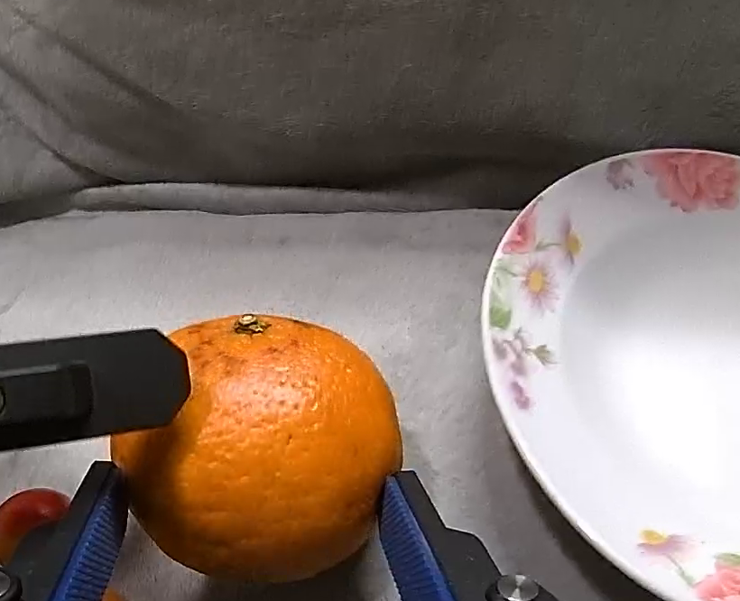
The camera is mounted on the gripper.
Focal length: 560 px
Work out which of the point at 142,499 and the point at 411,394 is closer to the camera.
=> In this photo, of the point at 142,499 and the point at 411,394, the one closer to the camera is the point at 142,499.
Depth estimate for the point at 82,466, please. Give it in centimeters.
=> In this image, the depth of the point at 82,466 is roughly 17.7 cm.
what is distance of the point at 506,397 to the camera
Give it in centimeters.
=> From where the picture was taken, the point at 506,397 is about 13.5 cm away.
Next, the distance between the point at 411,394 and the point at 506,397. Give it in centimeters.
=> The point at 506,397 lies at a distance from the point at 411,394 of about 4.8 cm.
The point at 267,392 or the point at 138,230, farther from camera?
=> Out of the point at 267,392 and the point at 138,230, the one further from the camera is the point at 138,230.
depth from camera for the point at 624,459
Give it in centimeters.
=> The point at 624,459 sits 13.6 cm from the camera.
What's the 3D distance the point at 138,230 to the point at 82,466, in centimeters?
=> The Euclidean distance from the point at 138,230 to the point at 82,466 measures 15.2 cm.
